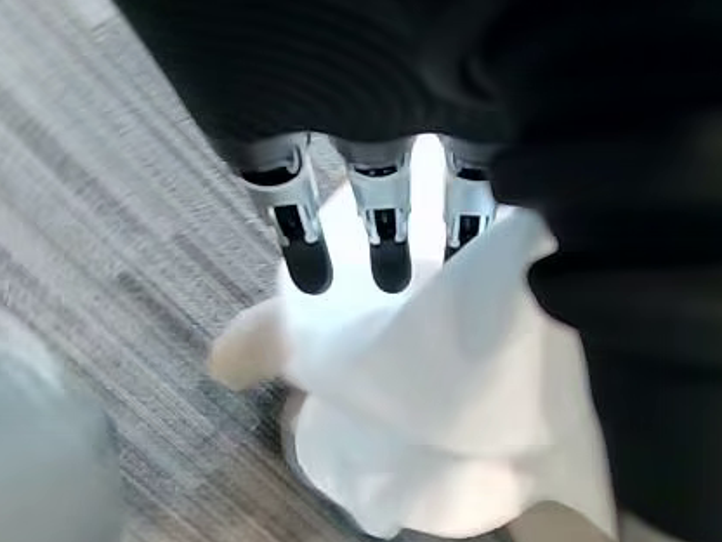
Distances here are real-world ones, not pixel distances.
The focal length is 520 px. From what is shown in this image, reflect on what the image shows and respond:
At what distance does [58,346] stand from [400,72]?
52.6cm

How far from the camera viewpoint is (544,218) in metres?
0.066

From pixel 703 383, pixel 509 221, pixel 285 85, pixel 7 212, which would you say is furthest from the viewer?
pixel 7 212

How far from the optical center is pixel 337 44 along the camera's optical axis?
0.232ft

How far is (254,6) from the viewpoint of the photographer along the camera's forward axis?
0.224 feet

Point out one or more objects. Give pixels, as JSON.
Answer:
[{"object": "duvet", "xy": [433, 393]}]

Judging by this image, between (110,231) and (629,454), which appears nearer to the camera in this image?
(629,454)

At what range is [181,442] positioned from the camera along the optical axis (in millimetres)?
524

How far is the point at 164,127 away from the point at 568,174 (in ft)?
1.851

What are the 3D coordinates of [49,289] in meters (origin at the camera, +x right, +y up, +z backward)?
(-0.283, -0.019, -0.514)

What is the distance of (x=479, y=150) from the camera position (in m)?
0.118

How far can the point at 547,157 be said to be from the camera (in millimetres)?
60

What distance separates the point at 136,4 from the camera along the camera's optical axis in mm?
73

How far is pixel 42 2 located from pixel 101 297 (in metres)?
0.283

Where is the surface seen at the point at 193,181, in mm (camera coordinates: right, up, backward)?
(-167, 88, -562)

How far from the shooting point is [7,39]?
0.541 m

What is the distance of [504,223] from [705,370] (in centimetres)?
11.0

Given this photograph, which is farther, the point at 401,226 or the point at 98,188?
the point at 98,188
